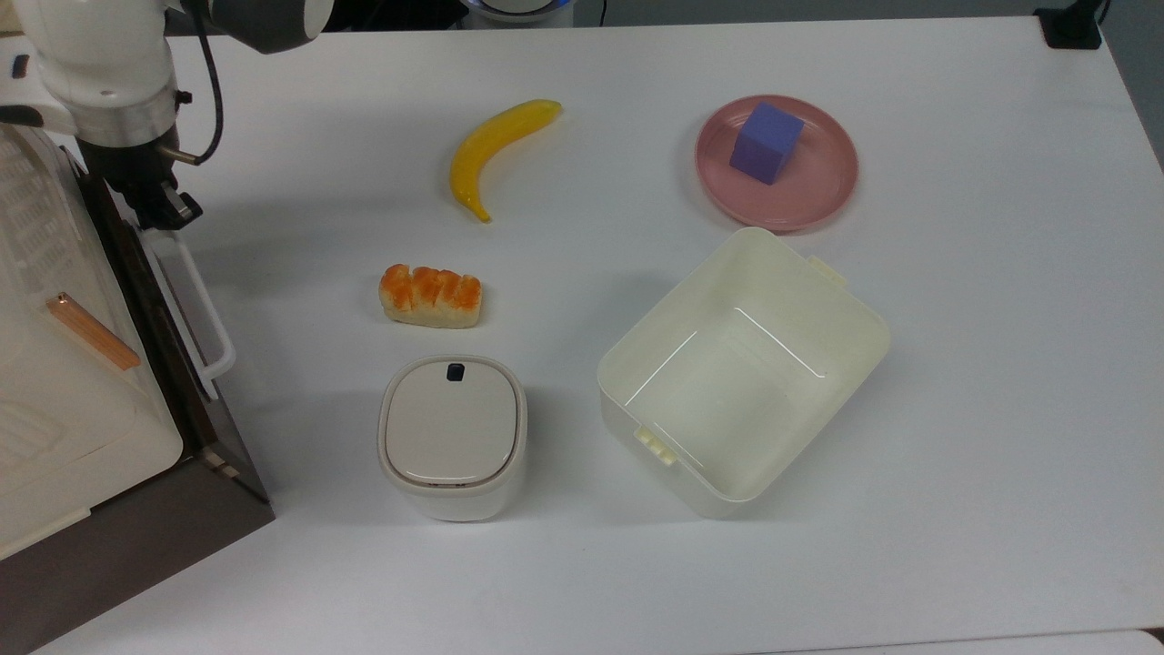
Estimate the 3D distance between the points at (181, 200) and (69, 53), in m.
0.192
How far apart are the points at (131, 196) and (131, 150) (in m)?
0.097
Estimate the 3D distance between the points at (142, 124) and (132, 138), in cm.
1.5
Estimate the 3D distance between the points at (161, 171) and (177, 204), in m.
0.038
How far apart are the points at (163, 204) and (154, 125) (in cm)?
15.1
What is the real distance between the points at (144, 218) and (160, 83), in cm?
20.9
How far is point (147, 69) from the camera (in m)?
0.570
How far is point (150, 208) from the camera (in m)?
0.739
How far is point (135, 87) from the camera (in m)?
0.570
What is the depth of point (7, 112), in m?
0.579
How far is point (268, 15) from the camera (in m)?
0.566
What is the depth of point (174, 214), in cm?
70.2
